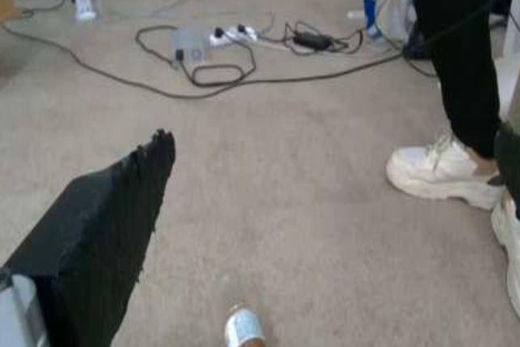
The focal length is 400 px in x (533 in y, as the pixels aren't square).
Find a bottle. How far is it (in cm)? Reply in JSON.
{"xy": [246, 344], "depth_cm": 52.3}
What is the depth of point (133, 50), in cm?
166.1
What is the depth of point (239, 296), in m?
0.660
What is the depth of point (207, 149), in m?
1.040
